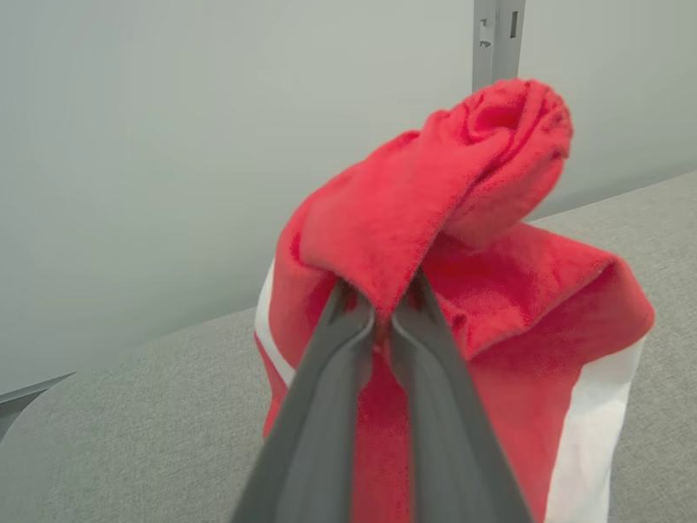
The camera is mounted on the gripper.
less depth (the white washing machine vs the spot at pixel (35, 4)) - Not in this picture.
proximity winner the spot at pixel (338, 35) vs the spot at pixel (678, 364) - The spot at pixel (678, 364).
